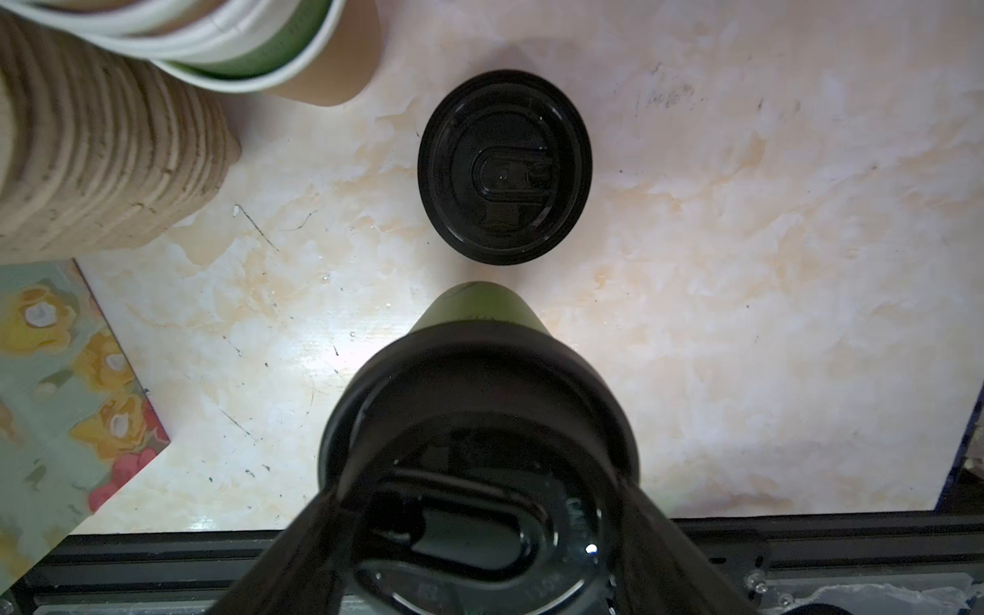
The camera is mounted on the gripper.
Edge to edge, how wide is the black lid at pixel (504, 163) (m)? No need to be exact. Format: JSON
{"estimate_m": 0.09}

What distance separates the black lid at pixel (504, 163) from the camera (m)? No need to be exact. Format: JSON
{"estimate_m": 0.19}

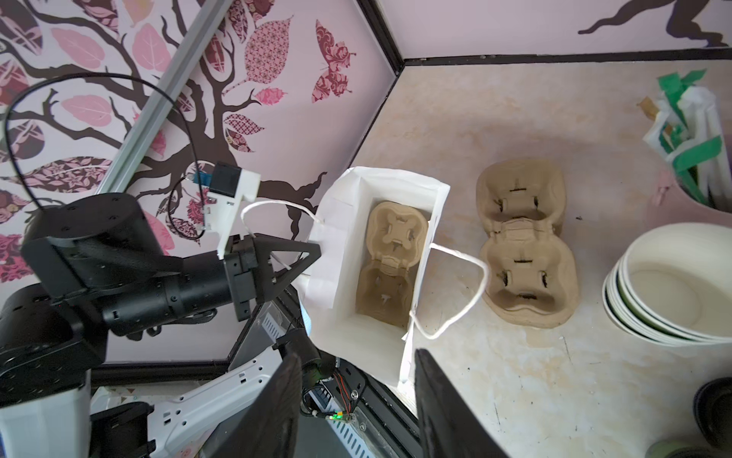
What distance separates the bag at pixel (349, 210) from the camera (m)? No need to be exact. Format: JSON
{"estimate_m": 0.33}

